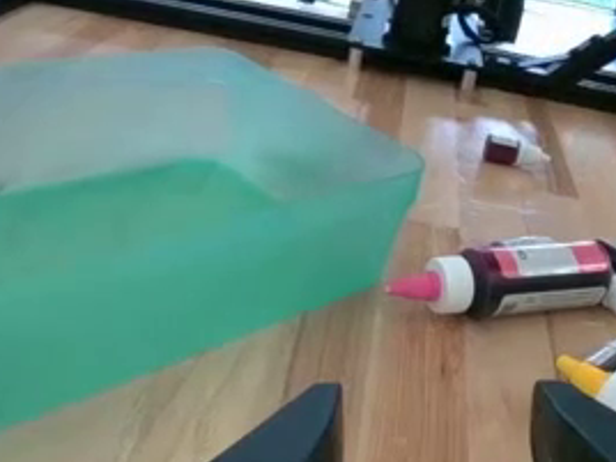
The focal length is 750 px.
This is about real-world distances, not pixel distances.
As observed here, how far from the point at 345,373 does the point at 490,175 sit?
26.0 centimetres

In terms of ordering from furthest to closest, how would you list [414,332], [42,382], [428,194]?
[428,194] > [414,332] > [42,382]

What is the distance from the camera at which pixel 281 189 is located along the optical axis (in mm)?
456

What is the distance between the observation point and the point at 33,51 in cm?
62.3

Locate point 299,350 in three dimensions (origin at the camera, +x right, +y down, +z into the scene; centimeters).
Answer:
(-0.3, 5.4, 33.5)

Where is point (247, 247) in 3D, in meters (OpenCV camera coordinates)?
(-0.024, 0.007, 0.310)

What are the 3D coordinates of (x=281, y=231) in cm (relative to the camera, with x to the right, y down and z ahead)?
(-1.0, 0.0, 31.9)

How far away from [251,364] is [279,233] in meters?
0.058

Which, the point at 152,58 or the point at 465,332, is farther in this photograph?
the point at 152,58

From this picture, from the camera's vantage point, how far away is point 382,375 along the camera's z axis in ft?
1.067

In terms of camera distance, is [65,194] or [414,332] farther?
[65,194]

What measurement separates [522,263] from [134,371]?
0.191 m

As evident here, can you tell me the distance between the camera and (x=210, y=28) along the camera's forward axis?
73.8cm

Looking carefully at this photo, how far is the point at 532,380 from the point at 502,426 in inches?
1.56

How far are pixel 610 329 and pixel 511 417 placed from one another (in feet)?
0.333

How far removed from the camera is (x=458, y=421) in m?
0.304

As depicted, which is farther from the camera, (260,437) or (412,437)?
(412,437)

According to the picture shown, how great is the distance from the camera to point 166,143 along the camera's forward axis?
1.568 feet

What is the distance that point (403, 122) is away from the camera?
1.972 feet

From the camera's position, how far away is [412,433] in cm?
29.6

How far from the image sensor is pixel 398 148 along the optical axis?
368 mm

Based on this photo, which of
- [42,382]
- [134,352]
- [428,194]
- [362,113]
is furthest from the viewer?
[362,113]

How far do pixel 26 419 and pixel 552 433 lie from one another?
23.9cm
